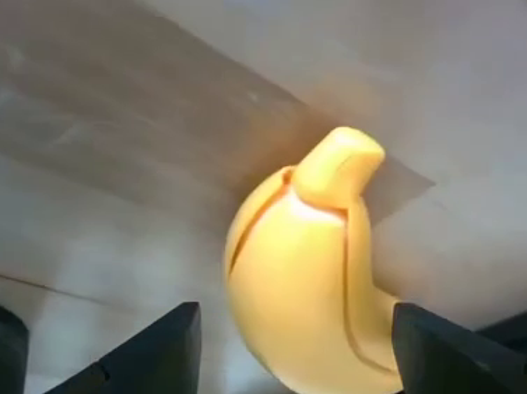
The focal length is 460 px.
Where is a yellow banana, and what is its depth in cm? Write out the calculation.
Pixel: (311, 294)
Endpoints: (226, 278), (370, 263)
Apparent size = √((370 − 226)² + (278 − 263)²) = 145 px
Actual size ≈ 3.3 cm
Depth = focal length × actual size ÷ apparent size = 460 × 3.3 ÷ 145 = 10.5 cm
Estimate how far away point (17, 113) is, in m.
0.080
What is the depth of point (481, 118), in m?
0.084
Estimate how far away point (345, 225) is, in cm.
9.2
